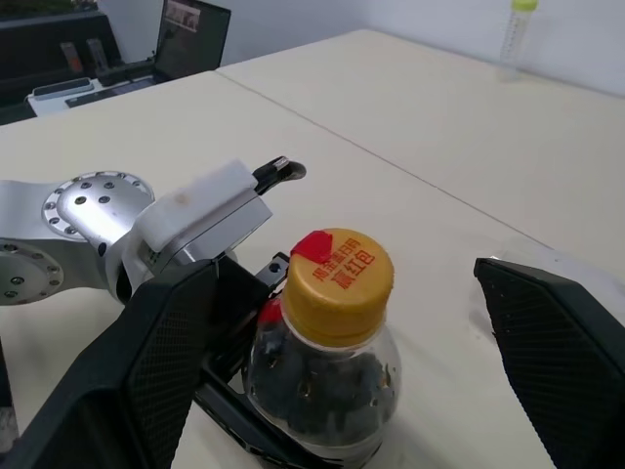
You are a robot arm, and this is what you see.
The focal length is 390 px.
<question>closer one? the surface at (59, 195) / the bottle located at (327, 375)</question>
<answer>That's the bottle located at (327, 375).</answer>
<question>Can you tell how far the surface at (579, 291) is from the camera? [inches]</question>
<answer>Estimated at 2.9 in.</answer>
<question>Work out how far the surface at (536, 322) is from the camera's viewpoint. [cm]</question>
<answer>I'd say 7.6 cm.</answer>
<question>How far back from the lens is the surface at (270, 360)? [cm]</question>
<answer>12.9 cm, roughly.</answer>
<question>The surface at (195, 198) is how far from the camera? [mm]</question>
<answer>Somewhere near 135 mm.</answer>
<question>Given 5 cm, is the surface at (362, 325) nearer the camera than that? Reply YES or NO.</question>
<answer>NO.</answer>
